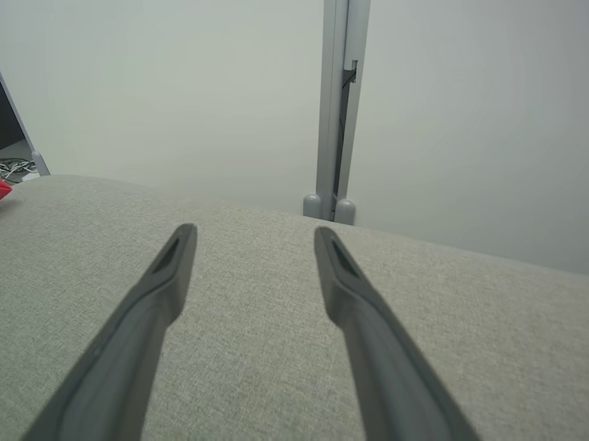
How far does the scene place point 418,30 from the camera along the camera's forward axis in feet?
1.448

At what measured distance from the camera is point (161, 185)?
793 millimetres

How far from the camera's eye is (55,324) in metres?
0.213

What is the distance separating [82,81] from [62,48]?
0.087 metres

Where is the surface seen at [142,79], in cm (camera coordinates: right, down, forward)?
(-34.3, -32.0, 63.5)

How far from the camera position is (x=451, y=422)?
0.184ft

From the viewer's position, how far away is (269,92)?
0.558 m

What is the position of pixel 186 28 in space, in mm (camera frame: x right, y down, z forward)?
(-205, -368, 542)

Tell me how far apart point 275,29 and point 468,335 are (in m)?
0.512

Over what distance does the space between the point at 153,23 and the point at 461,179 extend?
0.644 m

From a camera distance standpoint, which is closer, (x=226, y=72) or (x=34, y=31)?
(x=226, y=72)

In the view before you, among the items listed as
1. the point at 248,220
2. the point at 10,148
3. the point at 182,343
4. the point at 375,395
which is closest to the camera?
the point at 375,395

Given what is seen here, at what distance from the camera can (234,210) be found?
14.98 inches

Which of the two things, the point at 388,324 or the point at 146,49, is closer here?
the point at 388,324

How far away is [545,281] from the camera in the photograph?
292mm

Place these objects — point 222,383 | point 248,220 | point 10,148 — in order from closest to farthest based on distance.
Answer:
point 222,383, point 248,220, point 10,148

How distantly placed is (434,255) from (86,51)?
83.4 centimetres

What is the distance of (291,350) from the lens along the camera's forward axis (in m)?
0.205

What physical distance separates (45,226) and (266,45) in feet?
1.468

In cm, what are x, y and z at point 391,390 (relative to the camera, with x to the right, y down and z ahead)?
(1.9, 3.4, 6.2)

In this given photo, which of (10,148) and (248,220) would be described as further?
(10,148)

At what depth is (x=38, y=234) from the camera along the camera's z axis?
31.5cm

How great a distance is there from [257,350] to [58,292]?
0.189 meters
